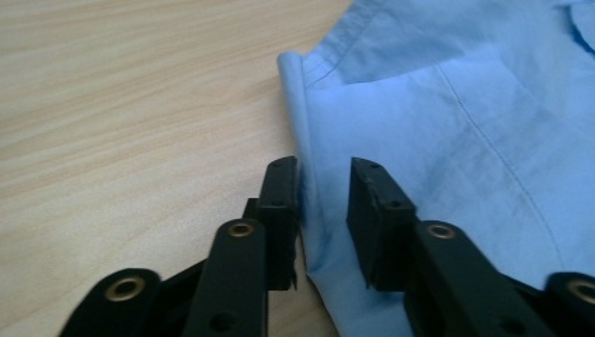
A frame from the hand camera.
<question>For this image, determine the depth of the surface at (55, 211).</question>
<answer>113 millimetres</answer>
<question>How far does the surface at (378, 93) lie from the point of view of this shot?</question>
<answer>135 millimetres</answer>
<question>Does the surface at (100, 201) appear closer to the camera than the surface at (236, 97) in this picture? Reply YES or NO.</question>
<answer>YES</answer>
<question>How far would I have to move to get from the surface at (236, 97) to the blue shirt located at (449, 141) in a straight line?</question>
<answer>93 millimetres</answer>
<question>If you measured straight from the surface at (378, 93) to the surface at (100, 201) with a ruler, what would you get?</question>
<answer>122 millimetres</answer>
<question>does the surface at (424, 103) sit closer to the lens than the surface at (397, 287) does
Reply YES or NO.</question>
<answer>NO</answer>
